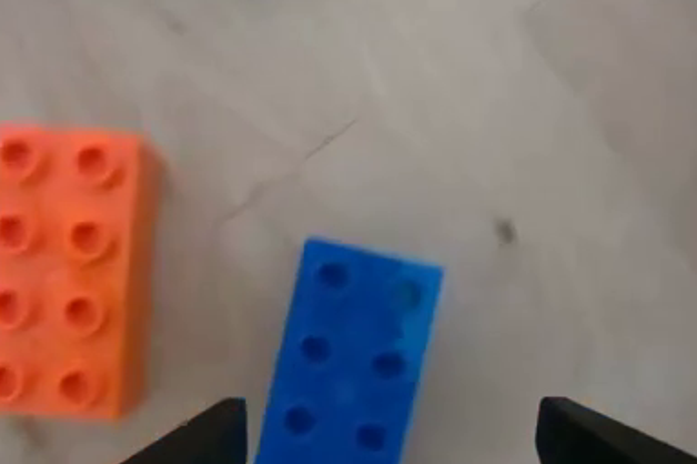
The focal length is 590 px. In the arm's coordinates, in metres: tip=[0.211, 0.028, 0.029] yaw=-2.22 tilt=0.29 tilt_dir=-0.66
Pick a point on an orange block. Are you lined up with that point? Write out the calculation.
Orange block: at (64, 272)
Spot straight below the gripper: (385, 405)
Offset right in the image ~ -0.066 m
Offset up in the image ~ 0.028 m
Image right, in the arm's axes = (cos(yaw), sin(yaw)) = (cos(-2.22), sin(-2.22)) = (-0.605, -0.797)
Image up, in the arm's axes = (-sin(yaw), cos(yaw)) = (0.797, -0.605)
Move = offset right * image right + offset up * image up = -0.066 * (-0.605, -0.797) + 0.028 * (0.797, -0.605) = (0.062, 0.036) m
New position = tip + move = (0.211, 0.028) + (0.062, 0.036) = (0.273, 0.064) m
Distance to move = sqrt(0.062**2 + 0.036**2) = 0.072 m
Lined up (within 0.02 m)? 0.072 >= 0.02, so no
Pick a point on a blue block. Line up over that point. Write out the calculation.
Blue block: at (348, 384)
Spot straight below the gripper: (385, 405)
Offset right in the image ~ -0.007 m
Offset up in the image ~ 0.005 m
Image right, in the arm's axes = (cos(yaw), sin(yaw)) = (cos(-2.22), sin(-2.22)) = (-0.605, -0.797)
Image up, in the arm's axes = (-sin(yaw), cos(yaw)) = (0.797, -0.605)
Move = offset right * image right + offset up * image up = -0.007 * (-0.605, -0.797) + 0.005 * (0.797, -0.605) = (0.008, 0.003) m
New position = tip + move = (0.211, 0.028) + (0.008, 0.003) = (0.219, 0.031) m
Distance to move = sqrt(0.008**2 + 0.003**2) = 0.009 m
Already lined up (within 0.02 m)? 0.009 < 0.02, so yes
